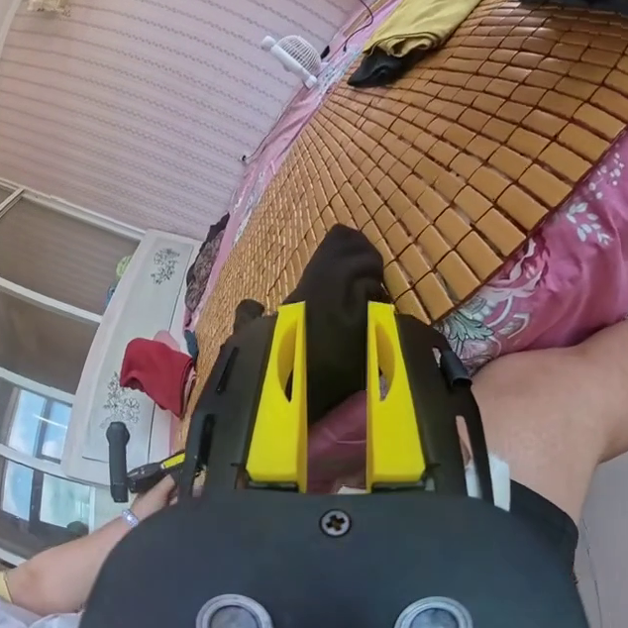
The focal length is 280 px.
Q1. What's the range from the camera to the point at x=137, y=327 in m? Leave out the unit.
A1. 1.73

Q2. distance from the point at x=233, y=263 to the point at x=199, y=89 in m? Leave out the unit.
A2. 1.61

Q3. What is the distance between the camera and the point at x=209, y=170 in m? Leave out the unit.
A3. 2.10

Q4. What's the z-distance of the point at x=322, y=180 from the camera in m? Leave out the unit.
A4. 0.55

